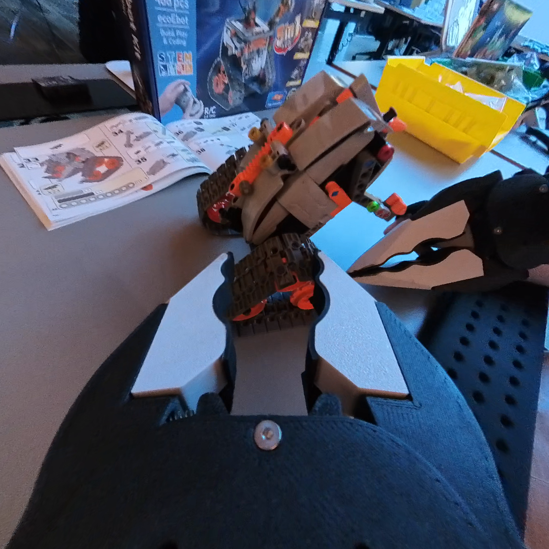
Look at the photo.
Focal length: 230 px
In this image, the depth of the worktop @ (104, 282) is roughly 196 mm.
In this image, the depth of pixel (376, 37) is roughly 3724 mm.
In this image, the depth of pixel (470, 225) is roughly 191 mm.
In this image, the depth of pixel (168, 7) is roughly 253 mm.
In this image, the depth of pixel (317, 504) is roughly 41 mm.
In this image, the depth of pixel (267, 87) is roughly 424 mm.
